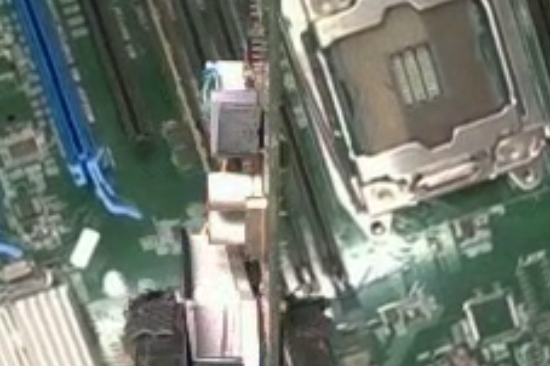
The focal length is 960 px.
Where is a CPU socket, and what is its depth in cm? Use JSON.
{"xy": [405, 42], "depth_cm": 32.3}
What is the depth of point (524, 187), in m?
0.332
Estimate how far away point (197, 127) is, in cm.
32.2
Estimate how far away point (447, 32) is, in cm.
32.3
